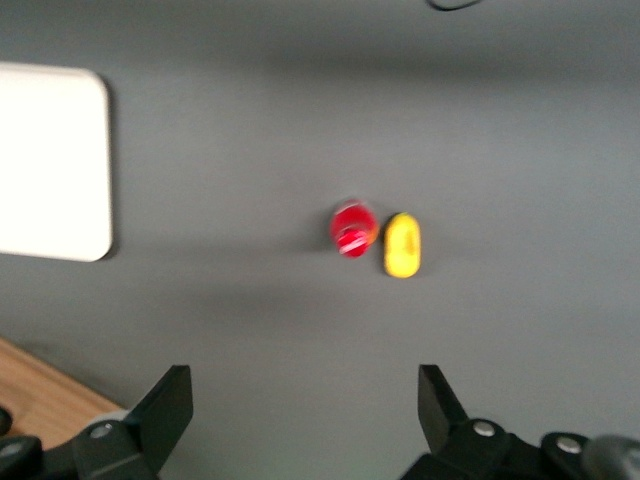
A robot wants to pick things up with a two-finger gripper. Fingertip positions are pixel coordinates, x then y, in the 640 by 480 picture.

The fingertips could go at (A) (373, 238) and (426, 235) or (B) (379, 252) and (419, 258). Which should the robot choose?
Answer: B

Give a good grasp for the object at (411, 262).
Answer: [[371, 257], [426, 228]]

